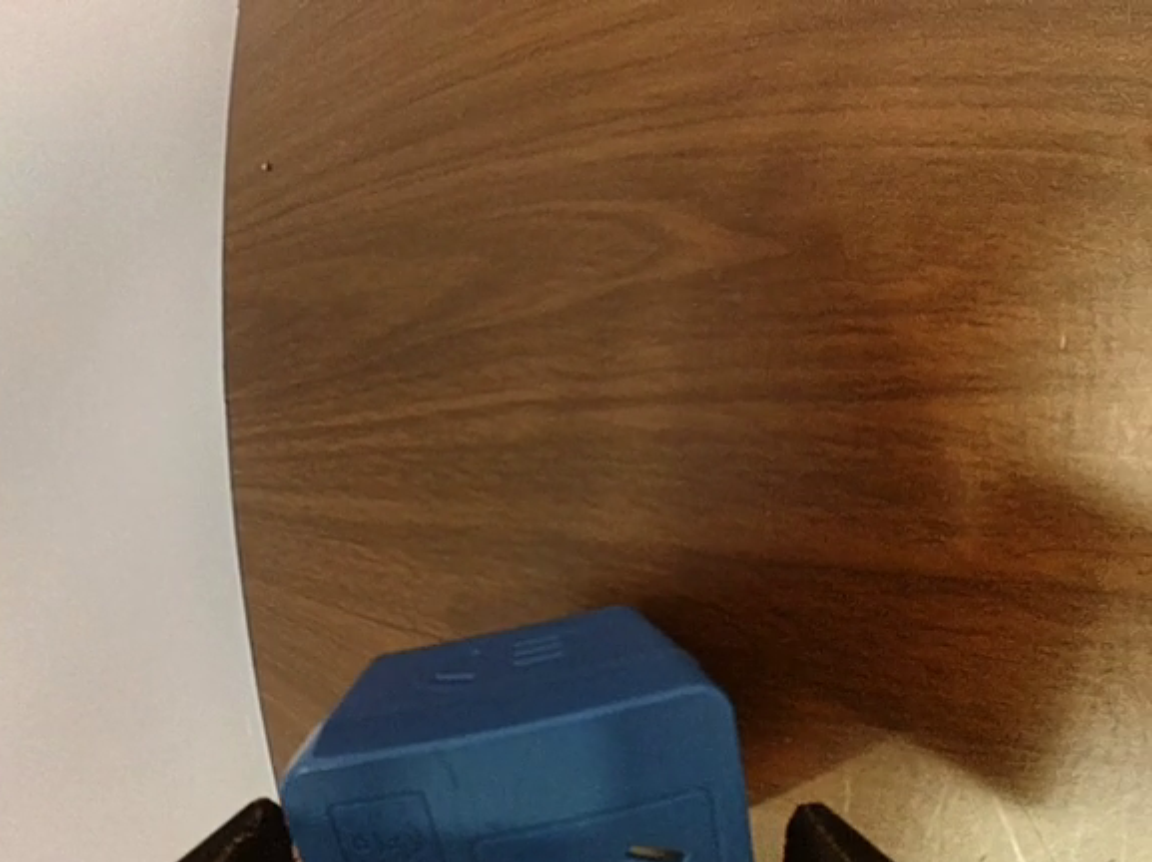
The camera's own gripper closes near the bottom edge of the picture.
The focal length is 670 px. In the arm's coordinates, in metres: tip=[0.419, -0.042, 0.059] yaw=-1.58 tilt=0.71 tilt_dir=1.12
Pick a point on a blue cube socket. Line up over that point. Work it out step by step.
Blue cube socket: at (524, 793)
Where the gripper would land: (537, 846)
Error right in the picture: about 0.008 m
Error up in the picture: about 0.019 m
Picture right, in the arm's axes = (cos(yaw), sin(yaw)) = (cos(-1.58), sin(-1.58)) = (-0.009, -1.000)
Picture up, in the arm's axes = (-sin(yaw), cos(yaw)) = (1.000, -0.009)
Move = error right * picture right + error up * picture up = 0.008 * (-0.009, -1.000) + 0.019 * (1.000, -0.009) = (0.019, -0.008) m
Target = tip + move = (0.419, -0.042) + (0.019, -0.008) = (0.438, -0.050) m
Length of the move = sqrt(0.019^2 + (-0.008)^2) = 0.021 m
Lined up already (within 0.02 m)? 0.021 >= 0.02, so no
